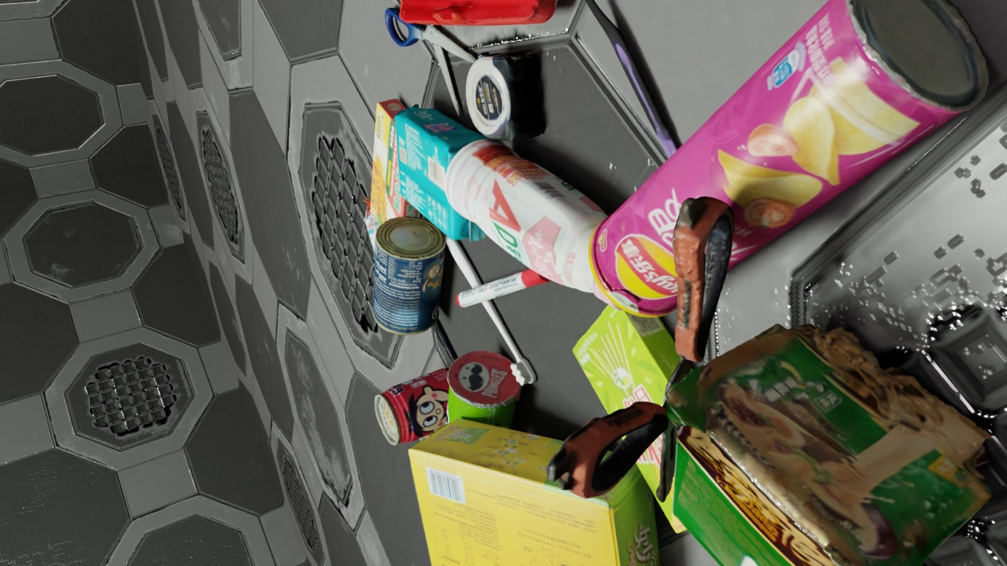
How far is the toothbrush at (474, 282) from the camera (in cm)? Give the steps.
Opposite edges: (450, 238), (530, 384)
Actual span across the line of sight ≈ 16.3 cm
Span in pixels = √((530 − 450)² + (384 − 238)²) = 166 px
Focal length ≈ 720 px
Depth = focal length × actual span / span in pixels = 720 × 16.3 / 166 = 70.7 cm
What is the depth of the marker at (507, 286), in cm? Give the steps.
Opposite edges: (455, 301), (540, 275)
Actual span across the line of sight ≈ 8.0 cm
Span in pixels = √((540 − 455)² + (301 − 275)²) = 89 px
Depth = focal length × actual span / span in pixels = 720 × 8.0 / 89 = 64.7 cm
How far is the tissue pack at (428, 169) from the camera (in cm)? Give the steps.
Opposite edges: (438, 110), (438, 229)
Actual span across the line of sight ≈ 11.0 cm
Span in pixels = 229 − 110 = 119 px
Depth = focal length × actual span / span in pixels = 720 × 11.0 / 119 = 66.6 cm
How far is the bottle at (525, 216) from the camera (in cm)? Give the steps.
Opposite edges: (444, 174), (595, 276)
Actual span across the line of sight ≈ 13.5 cm
Span in pixels = √((595 − 444)² + (276 − 174)²) = 182 px
Depth = focal length × actual span / span in pixels = 720 × 13.5 / 182 = 53.4 cm
